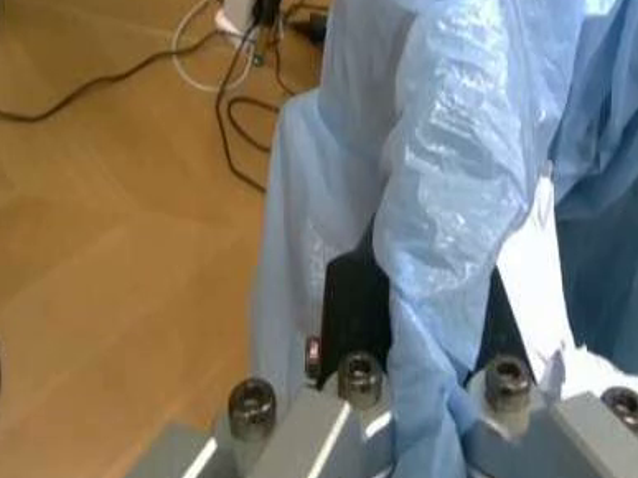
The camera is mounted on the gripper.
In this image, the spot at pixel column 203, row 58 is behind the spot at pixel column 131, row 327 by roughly 324 millimeters.
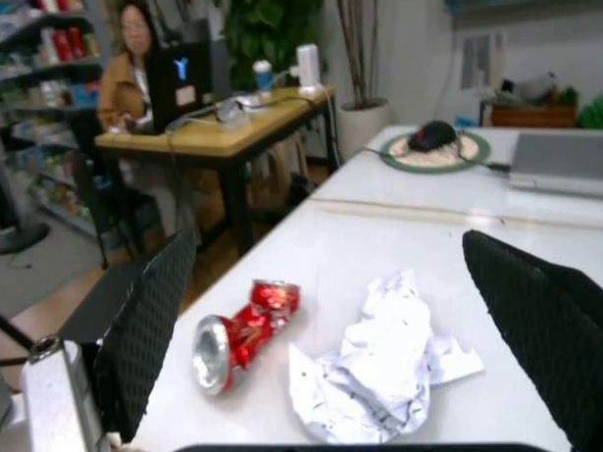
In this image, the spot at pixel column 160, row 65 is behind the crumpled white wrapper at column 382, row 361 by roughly 1061 millimeters.
